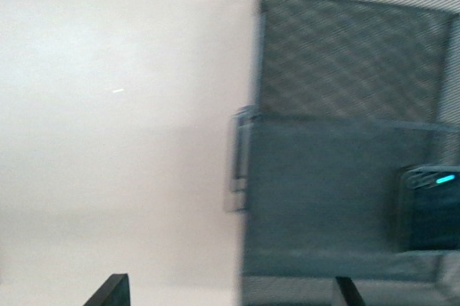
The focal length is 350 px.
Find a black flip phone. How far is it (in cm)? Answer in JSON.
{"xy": [438, 208], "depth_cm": 31.2}
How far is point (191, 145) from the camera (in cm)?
43.5
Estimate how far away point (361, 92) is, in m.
0.429
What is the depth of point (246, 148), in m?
0.304
